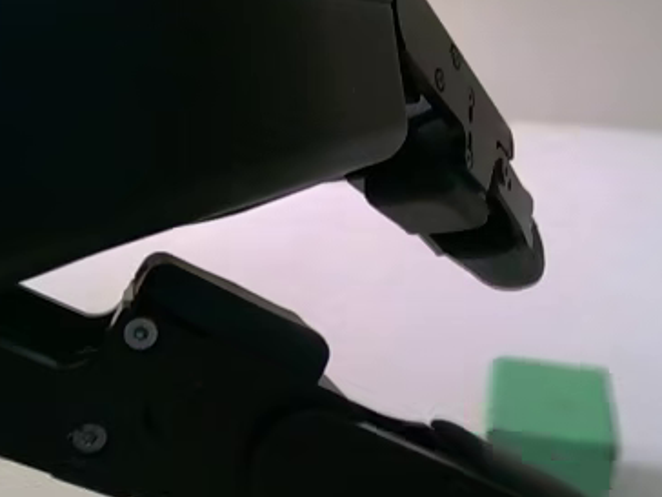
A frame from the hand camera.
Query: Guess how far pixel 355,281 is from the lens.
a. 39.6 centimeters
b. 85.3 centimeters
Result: a
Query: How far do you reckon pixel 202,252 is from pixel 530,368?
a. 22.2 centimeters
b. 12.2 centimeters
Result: a
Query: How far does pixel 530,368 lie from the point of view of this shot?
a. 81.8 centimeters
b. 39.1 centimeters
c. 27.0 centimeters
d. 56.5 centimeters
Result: c
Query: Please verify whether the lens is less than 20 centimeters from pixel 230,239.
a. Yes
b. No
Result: b
